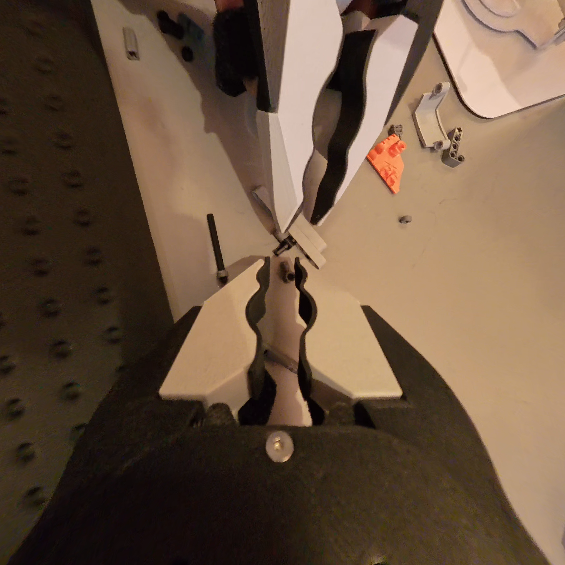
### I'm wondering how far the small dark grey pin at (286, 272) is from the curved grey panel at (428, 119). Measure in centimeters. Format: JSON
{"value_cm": 18.3}

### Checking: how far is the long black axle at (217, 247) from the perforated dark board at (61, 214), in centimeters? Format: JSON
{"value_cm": 8.1}

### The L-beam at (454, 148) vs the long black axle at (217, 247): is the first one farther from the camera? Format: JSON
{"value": true}

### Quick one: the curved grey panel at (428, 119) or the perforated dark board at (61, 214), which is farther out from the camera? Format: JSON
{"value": "curved grey panel"}

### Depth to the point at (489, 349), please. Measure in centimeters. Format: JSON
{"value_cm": 19.7}

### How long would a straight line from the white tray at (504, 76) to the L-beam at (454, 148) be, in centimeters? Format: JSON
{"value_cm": 10.2}

